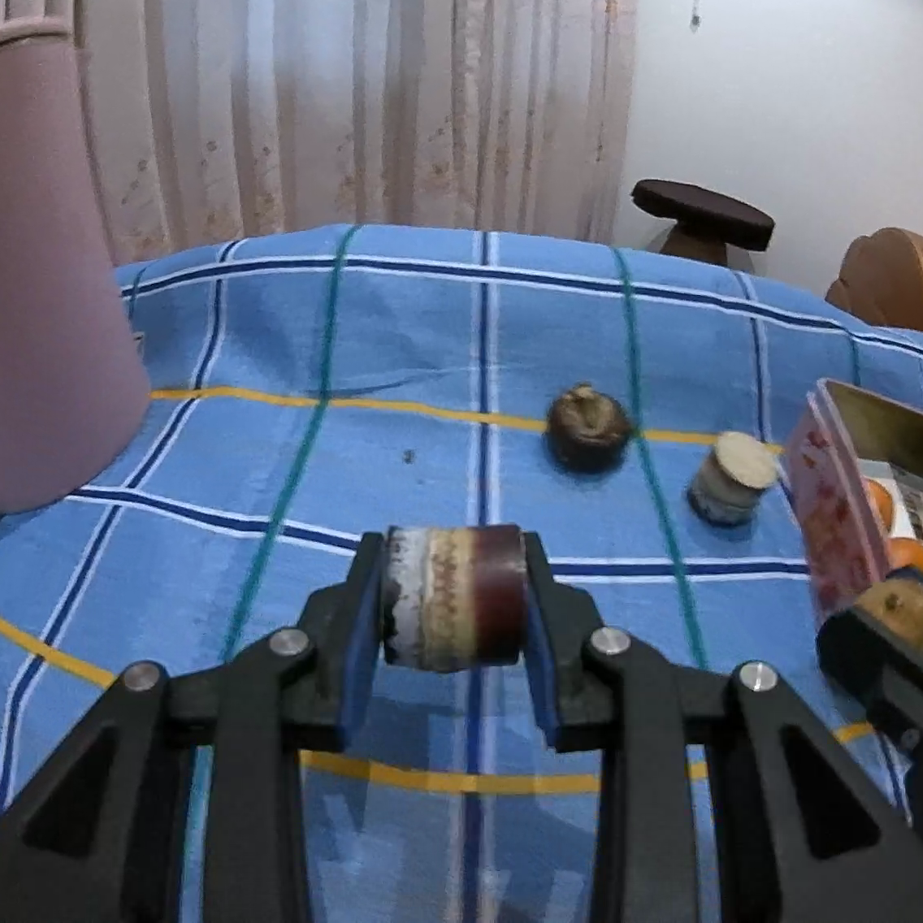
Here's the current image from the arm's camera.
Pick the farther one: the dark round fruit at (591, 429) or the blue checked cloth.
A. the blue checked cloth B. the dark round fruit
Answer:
B.
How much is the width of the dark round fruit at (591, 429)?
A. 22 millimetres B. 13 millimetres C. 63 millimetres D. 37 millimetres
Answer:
D.
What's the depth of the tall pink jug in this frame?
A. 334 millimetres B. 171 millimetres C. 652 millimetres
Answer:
B.
